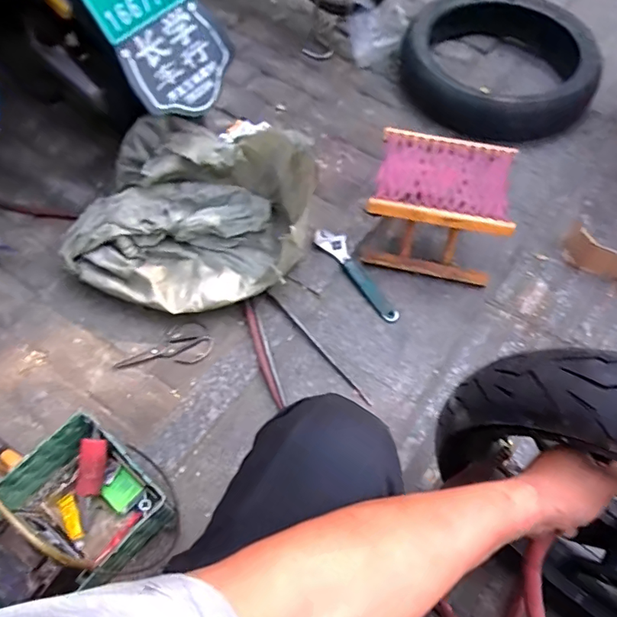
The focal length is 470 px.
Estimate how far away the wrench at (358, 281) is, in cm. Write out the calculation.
Edge pixels: (318, 230), (399, 318)
Actual span parallel to the image plane ≈ 27.3 cm
Apparent span = √((399 - 318)² + (318 - 230)²) = 120 px
Distance = focal length · actual span / apparent span = 470 · 27.3 / 120 = 106.9 cm
